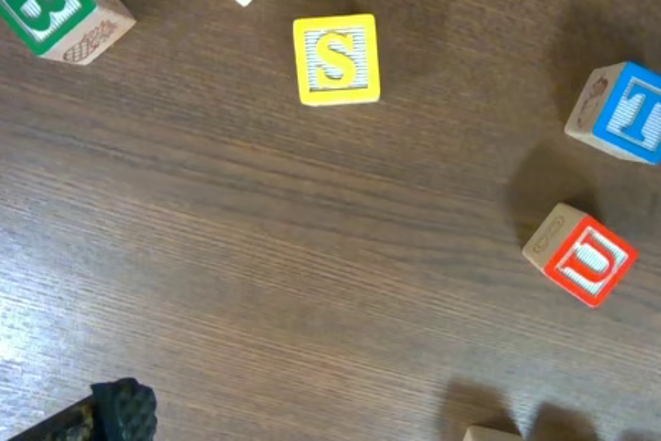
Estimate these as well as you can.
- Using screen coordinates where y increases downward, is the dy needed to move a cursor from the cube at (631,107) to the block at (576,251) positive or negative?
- Positive.
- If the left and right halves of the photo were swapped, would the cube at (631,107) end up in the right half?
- No.
